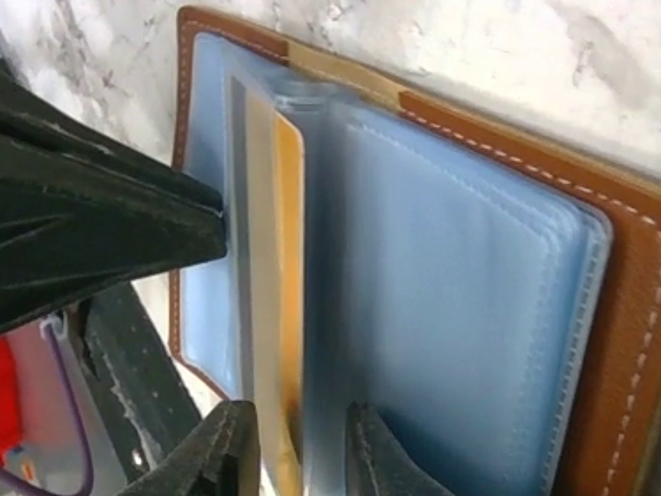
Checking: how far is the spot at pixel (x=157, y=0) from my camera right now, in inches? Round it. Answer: It's 9 inches away.
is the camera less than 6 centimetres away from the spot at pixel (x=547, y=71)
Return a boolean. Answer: False
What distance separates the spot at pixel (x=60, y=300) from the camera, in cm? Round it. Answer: I'd say 19 centimetres.
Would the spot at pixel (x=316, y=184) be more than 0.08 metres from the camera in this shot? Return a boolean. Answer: True
